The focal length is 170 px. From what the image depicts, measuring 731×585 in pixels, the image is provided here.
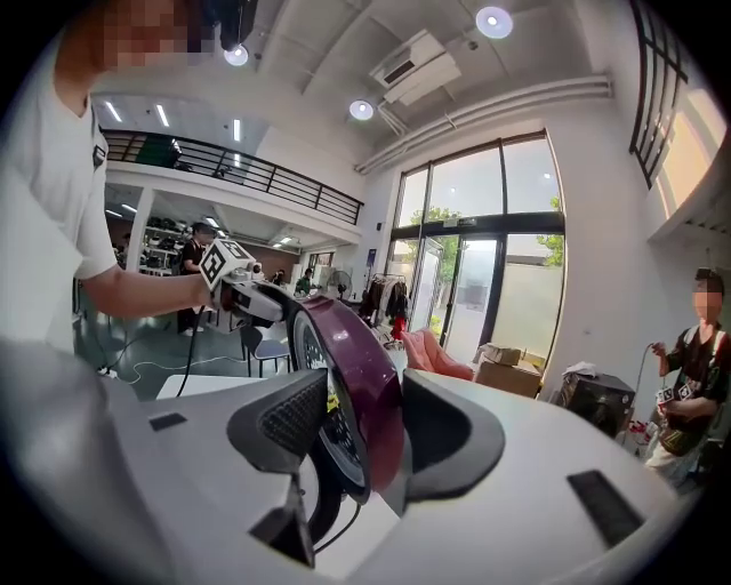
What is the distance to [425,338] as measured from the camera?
5.940 ft

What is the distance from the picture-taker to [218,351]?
1.83 m

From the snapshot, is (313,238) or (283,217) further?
(313,238)

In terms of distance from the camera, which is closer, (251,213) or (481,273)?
(481,273)

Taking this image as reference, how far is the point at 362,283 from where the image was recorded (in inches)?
177.68

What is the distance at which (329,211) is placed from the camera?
451.6 centimetres

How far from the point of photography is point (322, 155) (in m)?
4.08

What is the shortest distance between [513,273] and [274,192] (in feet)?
16.99

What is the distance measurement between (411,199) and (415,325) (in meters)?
3.04

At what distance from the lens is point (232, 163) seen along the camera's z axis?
302.8 cm

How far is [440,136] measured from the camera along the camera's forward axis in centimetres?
285.8

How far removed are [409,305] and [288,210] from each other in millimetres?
3506

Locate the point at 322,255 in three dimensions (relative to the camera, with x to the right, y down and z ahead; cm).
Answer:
(-167.3, -122.7, 648.4)

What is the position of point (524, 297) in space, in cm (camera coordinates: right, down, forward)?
(227.3, 15.0, 196.7)

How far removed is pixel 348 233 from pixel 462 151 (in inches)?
136.13

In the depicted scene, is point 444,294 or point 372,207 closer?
point 444,294

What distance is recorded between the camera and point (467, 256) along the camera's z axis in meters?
2.75
